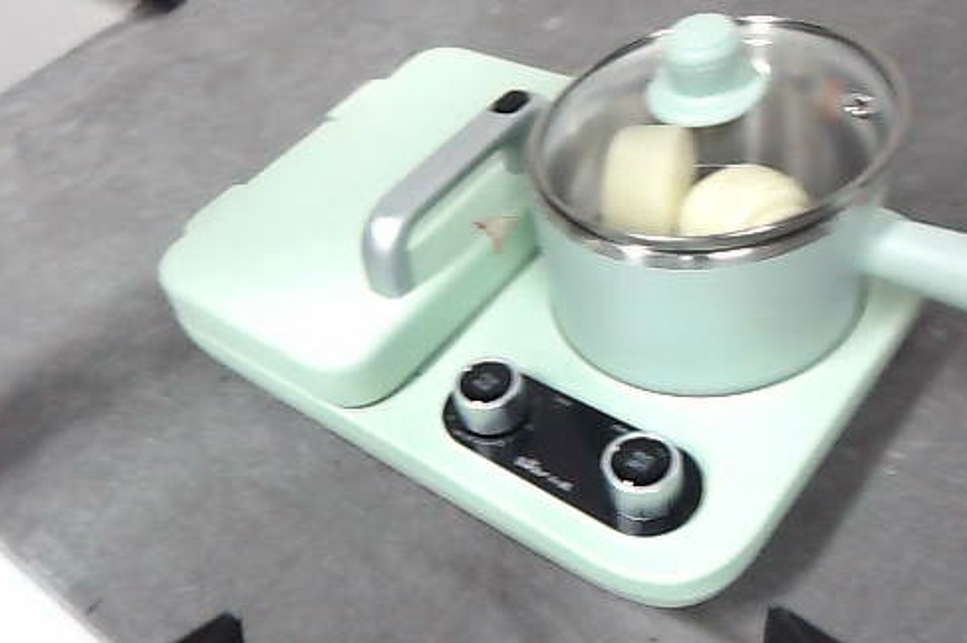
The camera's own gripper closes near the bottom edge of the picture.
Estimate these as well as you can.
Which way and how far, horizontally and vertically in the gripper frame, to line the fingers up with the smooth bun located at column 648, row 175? right by 2.7 in and up by 1.2 in
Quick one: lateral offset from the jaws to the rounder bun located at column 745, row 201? right by 4.2 in
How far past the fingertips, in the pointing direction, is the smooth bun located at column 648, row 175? around 12.8 in
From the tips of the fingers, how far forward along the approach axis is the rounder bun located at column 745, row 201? around 11.7 in
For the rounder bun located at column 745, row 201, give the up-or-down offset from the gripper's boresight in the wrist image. up by 0.9 in
